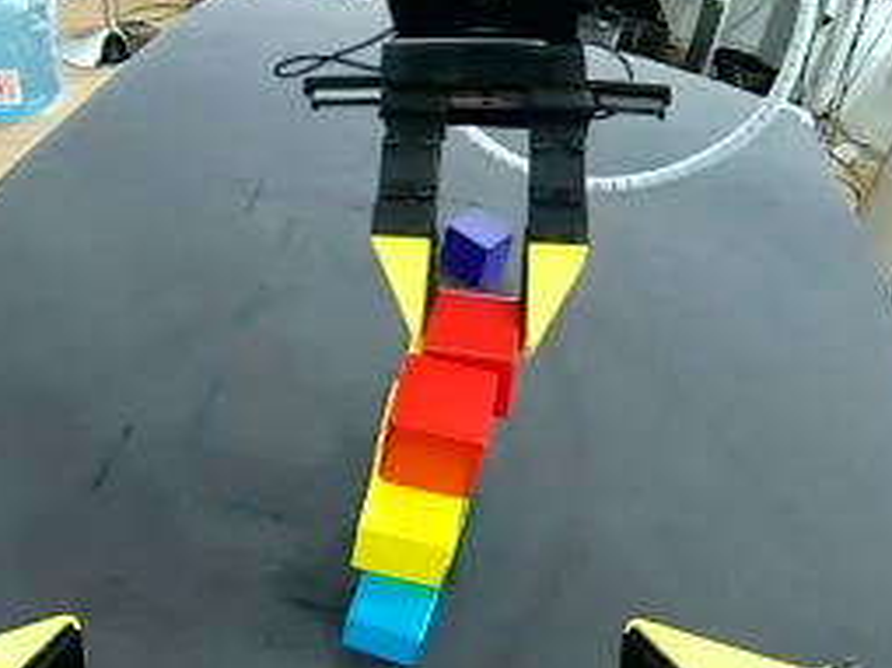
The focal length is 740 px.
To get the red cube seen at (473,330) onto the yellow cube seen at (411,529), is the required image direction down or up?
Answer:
Down.
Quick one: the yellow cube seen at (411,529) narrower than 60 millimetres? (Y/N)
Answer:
Y.
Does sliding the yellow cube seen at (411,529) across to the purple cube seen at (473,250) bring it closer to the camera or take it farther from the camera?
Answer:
Farther.
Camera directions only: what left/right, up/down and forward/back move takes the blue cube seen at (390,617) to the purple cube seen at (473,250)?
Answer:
Right 58 millimetres, up 161 millimetres and forward 159 millimetres.
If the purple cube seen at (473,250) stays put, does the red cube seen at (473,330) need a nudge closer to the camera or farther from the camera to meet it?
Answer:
Farther.
